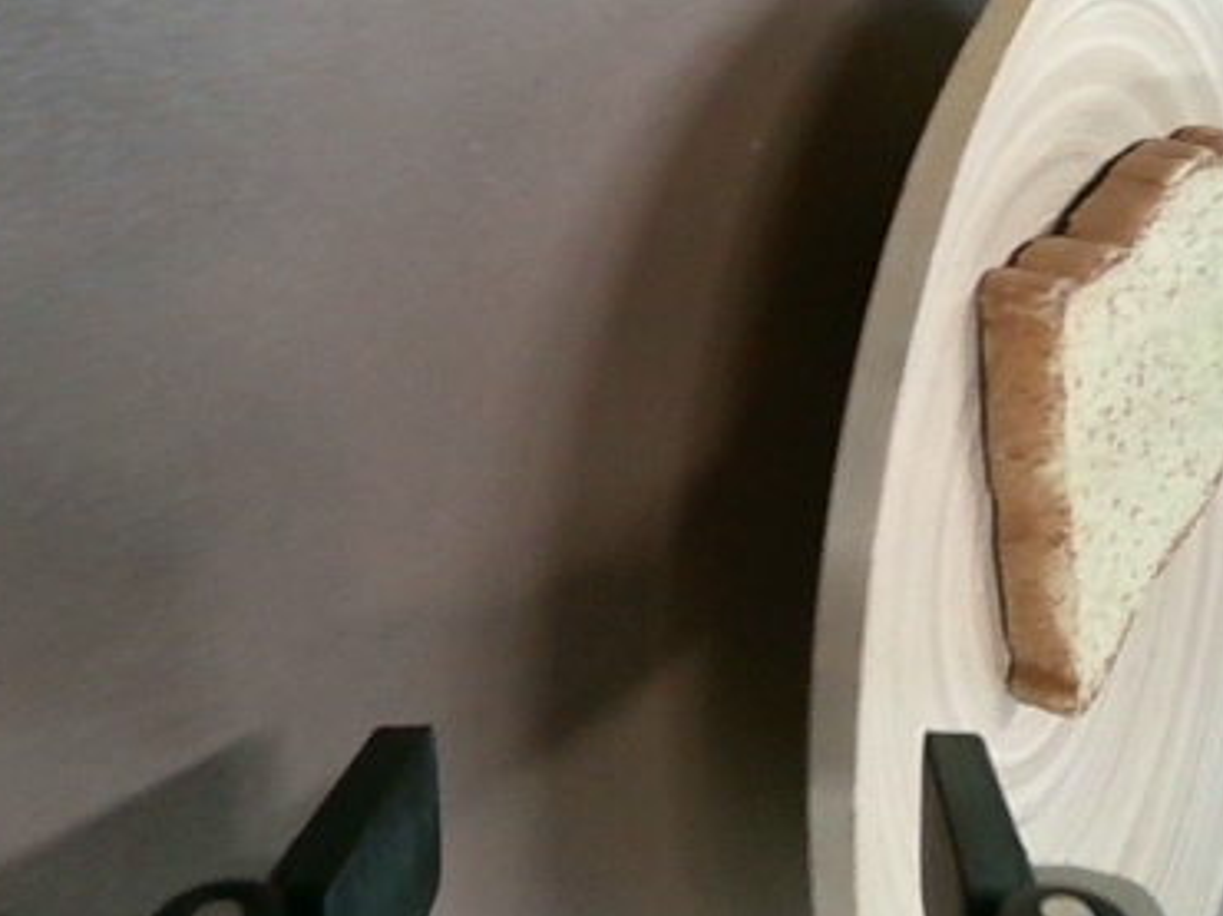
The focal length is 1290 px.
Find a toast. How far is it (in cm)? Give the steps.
Pixel: (1128, 408)
Edges: (1125, 150), (1125, 639)
Apparent size = 639 - 150 = 489 px
True size ≈ 11.5 cm
Distance = focal length × true size / apparent size = 1290 × 11.5 / 489 = 30.3 cm
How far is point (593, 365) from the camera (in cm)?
19.7
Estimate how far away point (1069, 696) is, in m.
0.290
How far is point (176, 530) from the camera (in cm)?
14.2
